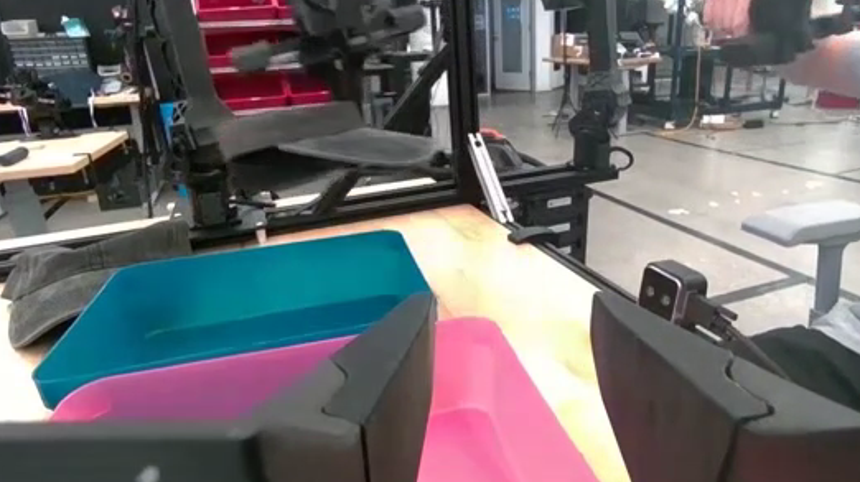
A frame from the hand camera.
Query: Does the robot need to move its hand up or down, as its camera sees things, to point at the pink bin at <504, 469>?
Result: That's a move down.
Query: Work out how far the pink bin at <504, 469> is from the camera's viewpoint.
Result: It's 32.3 centimetres away.
